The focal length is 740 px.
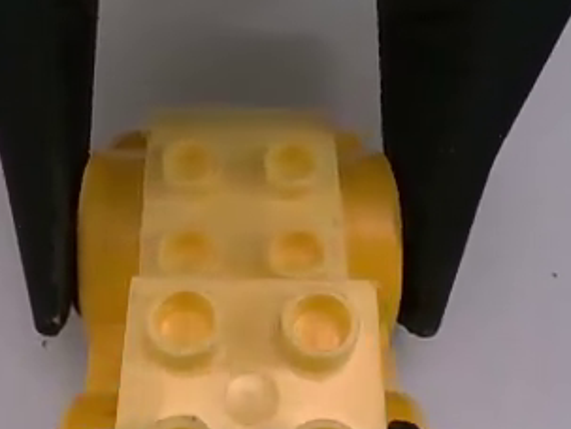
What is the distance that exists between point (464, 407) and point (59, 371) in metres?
0.08

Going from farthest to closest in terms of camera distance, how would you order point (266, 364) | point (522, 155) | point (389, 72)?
point (522, 155), point (389, 72), point (266, 364)

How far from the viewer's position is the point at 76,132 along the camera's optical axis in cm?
12.0

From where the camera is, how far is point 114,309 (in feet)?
0.39

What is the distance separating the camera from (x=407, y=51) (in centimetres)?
13.8

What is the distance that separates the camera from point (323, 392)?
8.7 centimetres

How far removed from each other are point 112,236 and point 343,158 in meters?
0.04

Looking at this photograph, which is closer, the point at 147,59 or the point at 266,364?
the point at 266,364

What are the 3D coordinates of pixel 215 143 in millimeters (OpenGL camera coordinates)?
(-11, 11, -118)

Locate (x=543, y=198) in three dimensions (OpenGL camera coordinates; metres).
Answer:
(0.059, 0.004, -0.173)

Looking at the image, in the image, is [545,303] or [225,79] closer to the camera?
[545,303]

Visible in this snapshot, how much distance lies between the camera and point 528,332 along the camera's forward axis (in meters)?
0.16

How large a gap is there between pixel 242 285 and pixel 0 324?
0.239ft

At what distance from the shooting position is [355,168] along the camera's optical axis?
123 millimetres

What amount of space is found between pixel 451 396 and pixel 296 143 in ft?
0.21

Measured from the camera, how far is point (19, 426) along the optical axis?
0.13 m

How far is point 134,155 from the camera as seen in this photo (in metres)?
0.12

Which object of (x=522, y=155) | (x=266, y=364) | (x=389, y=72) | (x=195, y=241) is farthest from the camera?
(x=522, y=155)

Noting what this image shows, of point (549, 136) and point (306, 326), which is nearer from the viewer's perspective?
point (306, 326)

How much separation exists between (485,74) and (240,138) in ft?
0.13

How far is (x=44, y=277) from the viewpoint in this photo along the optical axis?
0.12m

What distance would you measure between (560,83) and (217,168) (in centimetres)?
11.5

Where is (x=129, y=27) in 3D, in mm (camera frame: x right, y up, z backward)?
(-40, 48, -186)
